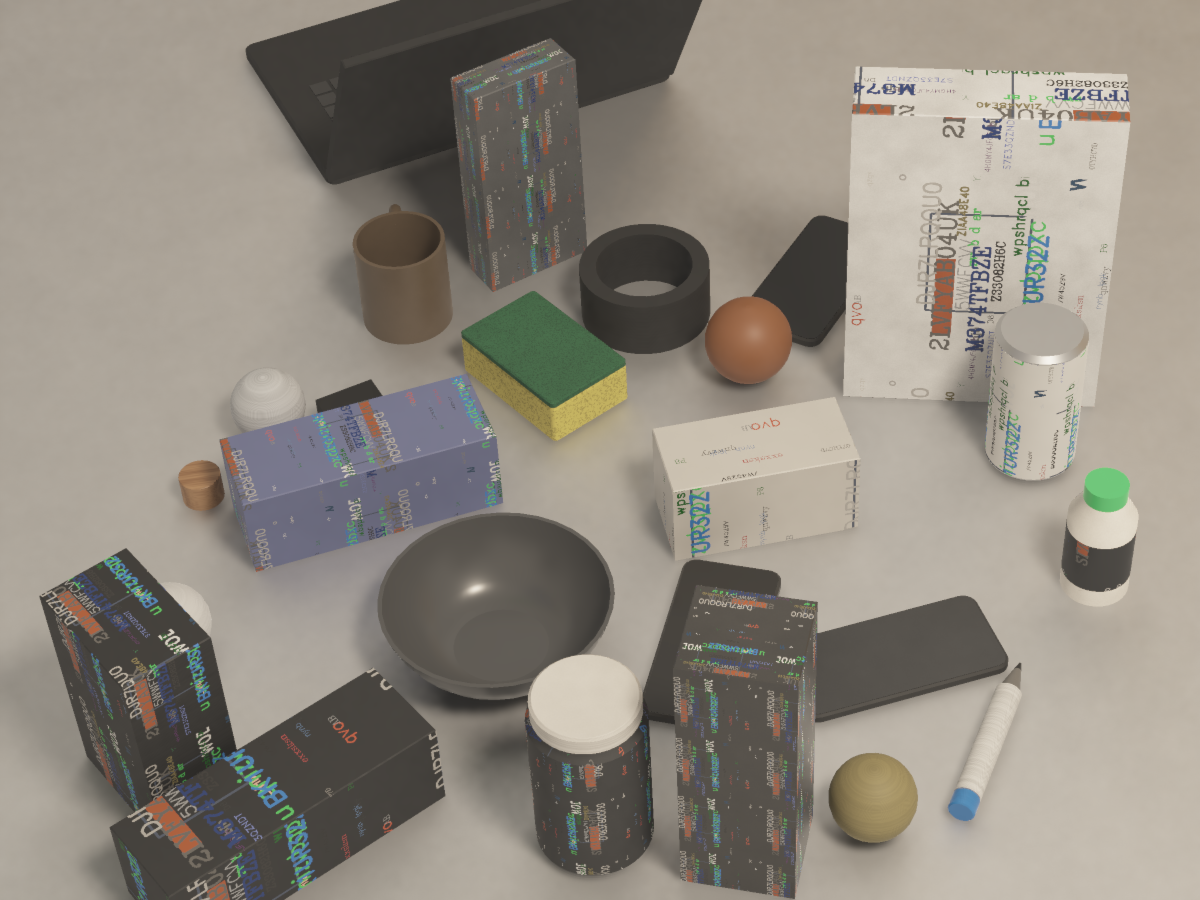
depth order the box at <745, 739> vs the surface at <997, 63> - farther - the surface at <997, 63>
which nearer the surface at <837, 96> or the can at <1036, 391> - the can at <1036, 391>
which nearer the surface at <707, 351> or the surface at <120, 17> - the surface at <707, 351>
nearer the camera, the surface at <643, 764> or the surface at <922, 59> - the surface at <643, 764>
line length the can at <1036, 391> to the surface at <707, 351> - 0.27 metres
